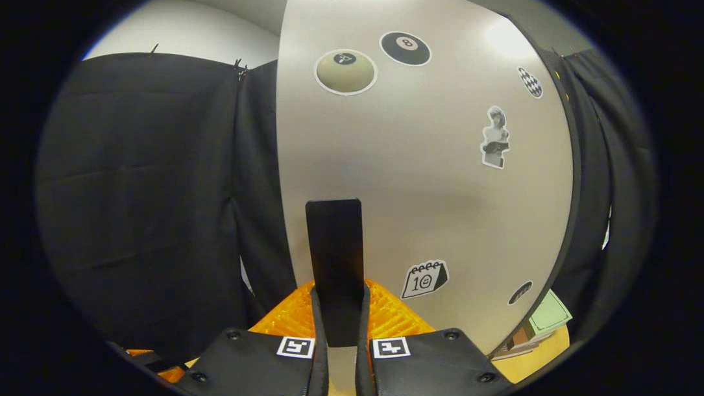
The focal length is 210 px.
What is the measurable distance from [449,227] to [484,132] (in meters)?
0.10

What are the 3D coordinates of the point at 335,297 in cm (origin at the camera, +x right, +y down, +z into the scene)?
(-0.9, 6.9, 11.3)

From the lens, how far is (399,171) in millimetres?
140

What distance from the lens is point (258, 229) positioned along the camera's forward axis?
1.827 ft

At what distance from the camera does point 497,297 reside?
0.527 ft

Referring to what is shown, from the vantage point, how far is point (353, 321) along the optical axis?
117 millimetres

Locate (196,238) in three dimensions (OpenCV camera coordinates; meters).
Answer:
(-0.439, 0.133, 0.461)

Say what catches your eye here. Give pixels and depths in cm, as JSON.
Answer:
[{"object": "handle", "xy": [335, 255], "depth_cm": 11.1}, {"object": "sticker-covered door", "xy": [445, 171], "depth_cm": 14.3}]

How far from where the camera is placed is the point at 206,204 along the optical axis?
1.617 ft

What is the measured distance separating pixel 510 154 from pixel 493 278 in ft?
0.45

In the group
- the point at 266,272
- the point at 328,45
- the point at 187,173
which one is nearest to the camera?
the point at 328,45

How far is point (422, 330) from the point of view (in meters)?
0.07

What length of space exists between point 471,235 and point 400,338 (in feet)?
0.40

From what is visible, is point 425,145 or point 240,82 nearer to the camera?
point 425,145

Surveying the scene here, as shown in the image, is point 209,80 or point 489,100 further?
point 209,80

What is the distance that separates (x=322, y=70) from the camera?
12.9cm

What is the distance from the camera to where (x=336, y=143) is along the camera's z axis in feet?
0.45

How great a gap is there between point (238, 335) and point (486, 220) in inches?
7.65
